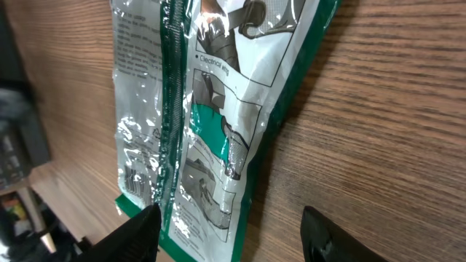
Robot, how far forward along the gripper's axis is the packet at 202,101 from your fingertips?
[A] 1.7 inches
[B] 0.9 inches
[C] 3.3 inches
A
How much should the claw move across and up or down to aim at the packet at 202,101?
[A] left by 0.6 inches, up by 1.4 inches
[B] left by 0.6 inches, down by 1.4 inches
A
